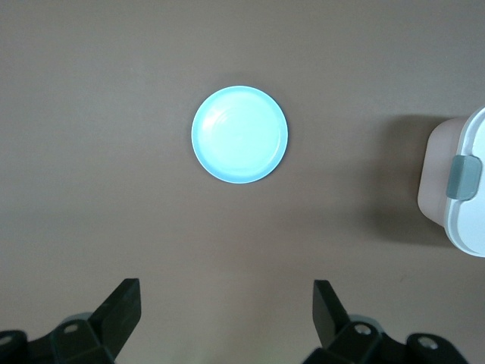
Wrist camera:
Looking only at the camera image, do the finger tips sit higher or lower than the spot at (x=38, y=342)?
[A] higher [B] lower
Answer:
A
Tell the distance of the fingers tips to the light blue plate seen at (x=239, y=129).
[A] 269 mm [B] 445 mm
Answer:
B
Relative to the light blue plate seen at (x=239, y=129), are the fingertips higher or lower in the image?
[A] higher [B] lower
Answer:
B
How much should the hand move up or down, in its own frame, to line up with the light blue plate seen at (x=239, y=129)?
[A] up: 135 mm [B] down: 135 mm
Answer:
A
